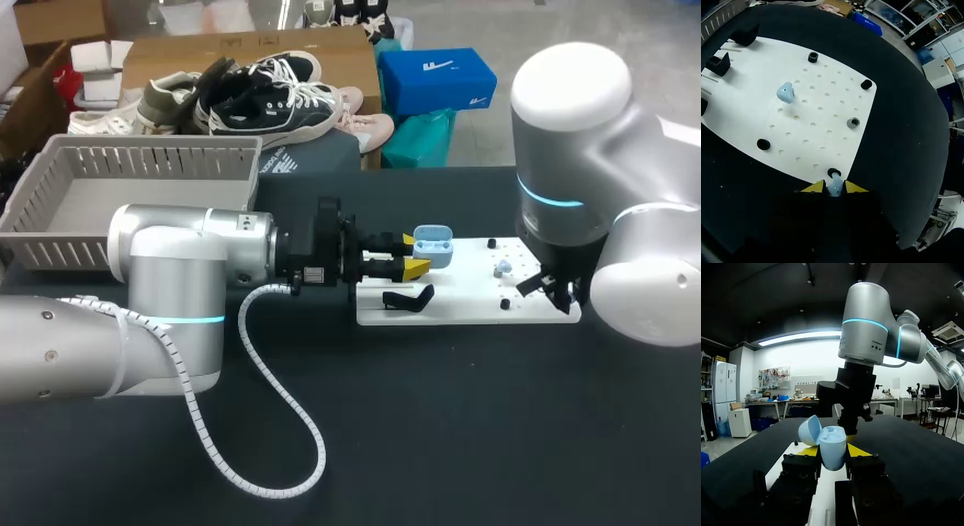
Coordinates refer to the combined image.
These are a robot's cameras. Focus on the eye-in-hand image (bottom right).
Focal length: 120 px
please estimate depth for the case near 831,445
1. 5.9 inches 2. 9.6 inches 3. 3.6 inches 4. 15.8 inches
3.
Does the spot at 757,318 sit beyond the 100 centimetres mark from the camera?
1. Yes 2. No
1.
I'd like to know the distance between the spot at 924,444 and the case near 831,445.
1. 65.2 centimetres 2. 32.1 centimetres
2.
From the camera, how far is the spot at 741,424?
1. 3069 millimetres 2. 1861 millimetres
2.
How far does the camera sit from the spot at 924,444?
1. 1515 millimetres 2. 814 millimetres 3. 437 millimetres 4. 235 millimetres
4.
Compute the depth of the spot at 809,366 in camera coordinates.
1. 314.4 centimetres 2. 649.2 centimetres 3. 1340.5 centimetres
1.
